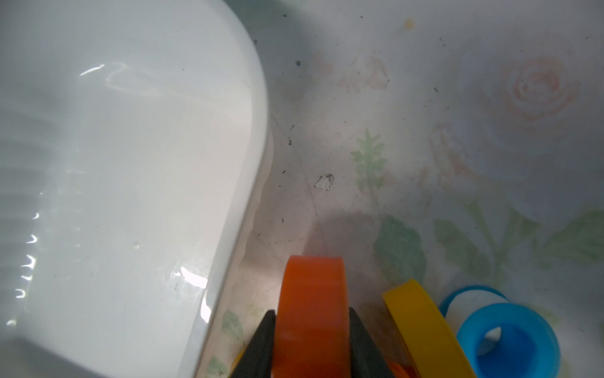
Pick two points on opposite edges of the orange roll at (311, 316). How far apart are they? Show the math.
Real size: about 2.7 cm
Edge pixels: (276, 316), (349, 316)
Size in pixels = 349 - 276 = 73 px
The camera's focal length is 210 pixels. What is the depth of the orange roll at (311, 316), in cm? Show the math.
Distance = focal length * real size / size in pixels = 210 * 2.7 / 73 = 7.8 cm
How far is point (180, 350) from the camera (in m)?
0.142
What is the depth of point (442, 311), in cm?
13.7
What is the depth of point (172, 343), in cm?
14.2
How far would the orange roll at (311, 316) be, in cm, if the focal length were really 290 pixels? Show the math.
Distance = focal length * real size / size in pixels = 290 * 2.7 / 73 = 10.7 cm
